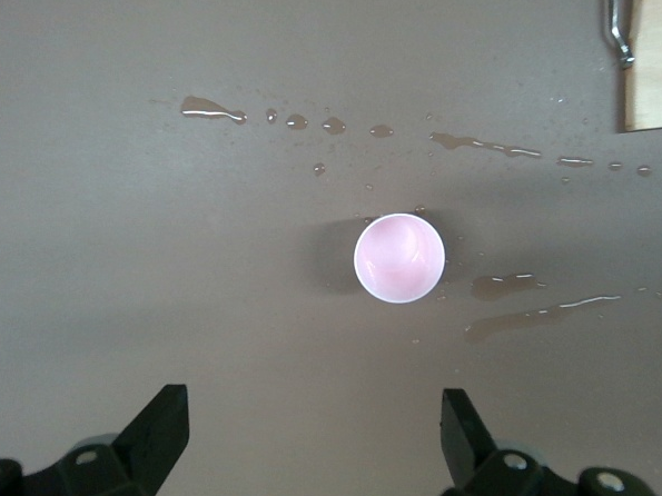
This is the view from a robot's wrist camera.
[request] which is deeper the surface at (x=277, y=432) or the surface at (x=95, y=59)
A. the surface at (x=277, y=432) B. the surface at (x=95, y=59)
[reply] A. the surface at (x=277, y=432)
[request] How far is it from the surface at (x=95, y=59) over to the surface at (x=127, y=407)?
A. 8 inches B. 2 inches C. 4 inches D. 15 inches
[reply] D. 15 inches
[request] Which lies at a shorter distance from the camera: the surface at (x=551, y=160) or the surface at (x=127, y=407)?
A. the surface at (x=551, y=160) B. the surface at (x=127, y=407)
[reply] A. the surface at (x=551, y=160)
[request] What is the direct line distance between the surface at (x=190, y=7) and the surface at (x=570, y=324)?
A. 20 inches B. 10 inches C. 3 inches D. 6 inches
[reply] A. 20 inches
